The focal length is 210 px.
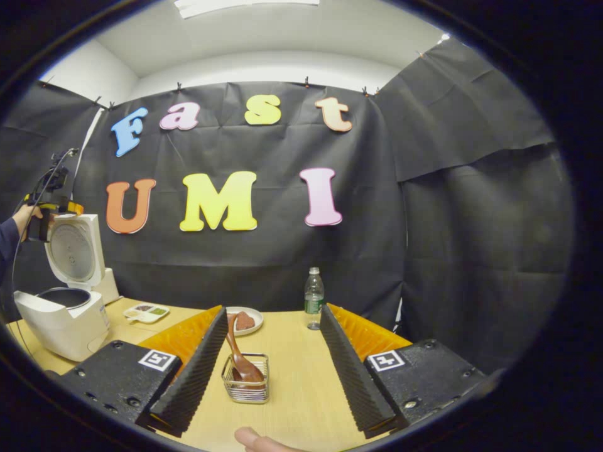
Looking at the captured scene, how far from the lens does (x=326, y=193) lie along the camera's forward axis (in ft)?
2.821

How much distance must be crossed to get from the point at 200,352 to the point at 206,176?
34.83 inches

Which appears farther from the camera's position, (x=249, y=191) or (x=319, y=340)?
(x=249, y=191)

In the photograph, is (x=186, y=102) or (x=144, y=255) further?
(x=186, y=102)

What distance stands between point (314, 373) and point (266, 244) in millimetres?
590

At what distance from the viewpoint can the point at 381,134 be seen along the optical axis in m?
0.922

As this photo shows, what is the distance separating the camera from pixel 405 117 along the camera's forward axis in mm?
777

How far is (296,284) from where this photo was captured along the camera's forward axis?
2.689 feet

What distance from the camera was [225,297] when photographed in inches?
29.76

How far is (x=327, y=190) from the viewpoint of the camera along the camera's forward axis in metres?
0.862

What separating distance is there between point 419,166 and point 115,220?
1463mm

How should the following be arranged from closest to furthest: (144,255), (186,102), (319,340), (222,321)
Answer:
1. (222,321)
2. (319,340)
3. (144,255)
4. (186,102)

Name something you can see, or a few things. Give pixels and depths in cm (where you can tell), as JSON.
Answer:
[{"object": "desk", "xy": [291, 371], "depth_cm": 33.0}, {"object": "rice cooker", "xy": [61, 314]}, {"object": "chopstick holder", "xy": [247, 384]}]

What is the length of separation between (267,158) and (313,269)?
0.600 meters

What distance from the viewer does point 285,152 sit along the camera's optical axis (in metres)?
0.871

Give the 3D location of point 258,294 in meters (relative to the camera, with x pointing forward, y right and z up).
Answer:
(0.787, -0.174, -0.326)

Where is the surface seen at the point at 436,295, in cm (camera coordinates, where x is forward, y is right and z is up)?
(66.5, 59.2, -32.2)

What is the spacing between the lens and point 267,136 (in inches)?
33.77
